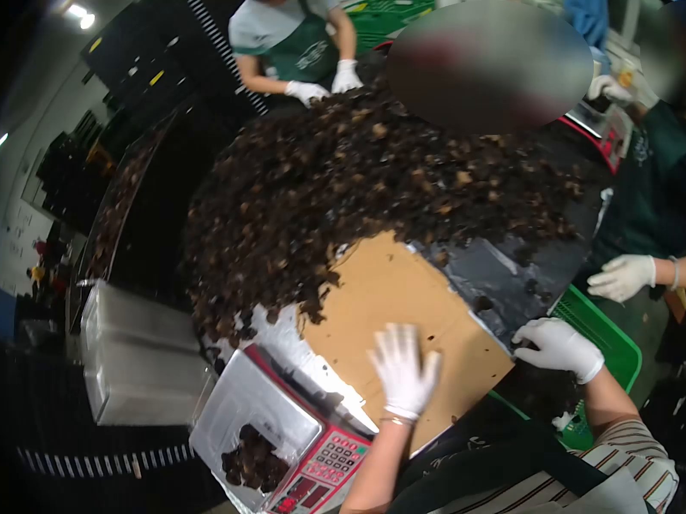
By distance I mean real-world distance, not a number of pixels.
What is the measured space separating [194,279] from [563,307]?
110.1 centimetres

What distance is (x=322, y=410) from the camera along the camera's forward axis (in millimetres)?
433

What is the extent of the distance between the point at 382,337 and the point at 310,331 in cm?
15.9

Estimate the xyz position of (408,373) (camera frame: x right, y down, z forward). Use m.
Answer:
(0.096, 0.177, 0.363)

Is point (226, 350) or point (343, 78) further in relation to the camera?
point (343, 78)

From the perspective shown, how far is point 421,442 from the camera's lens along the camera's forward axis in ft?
1.194

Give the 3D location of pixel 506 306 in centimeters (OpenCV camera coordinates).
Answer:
(29.6, 9.1, 41.0)

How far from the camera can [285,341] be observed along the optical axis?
1.708 feet

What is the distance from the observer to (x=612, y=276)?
0.271m

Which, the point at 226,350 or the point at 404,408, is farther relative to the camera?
the point at 226,350

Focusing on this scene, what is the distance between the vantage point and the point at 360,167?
0.520 m

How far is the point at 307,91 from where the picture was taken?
2.329ft

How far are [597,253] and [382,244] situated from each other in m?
0.573

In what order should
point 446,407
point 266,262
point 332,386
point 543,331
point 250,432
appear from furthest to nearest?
point 266,262
point 332,386
point 446,407
point 250,432
point 543,331

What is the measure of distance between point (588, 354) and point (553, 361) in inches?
2.09

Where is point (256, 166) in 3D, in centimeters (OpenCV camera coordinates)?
(-19.2, -19.6, 52.8)

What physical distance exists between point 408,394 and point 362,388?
0.396 feet

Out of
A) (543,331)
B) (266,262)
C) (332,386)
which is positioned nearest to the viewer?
(543,331)

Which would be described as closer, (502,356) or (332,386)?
(502,356)

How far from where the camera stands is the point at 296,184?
58.1cm

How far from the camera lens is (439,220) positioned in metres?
0.487

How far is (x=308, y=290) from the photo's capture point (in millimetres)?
524

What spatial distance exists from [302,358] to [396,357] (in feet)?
0.658
